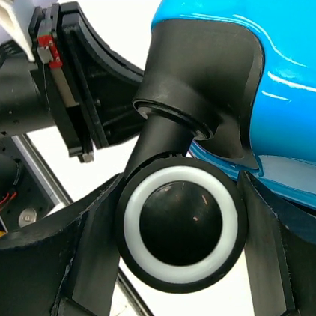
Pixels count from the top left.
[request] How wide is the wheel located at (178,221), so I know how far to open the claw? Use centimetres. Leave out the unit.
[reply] 5.1
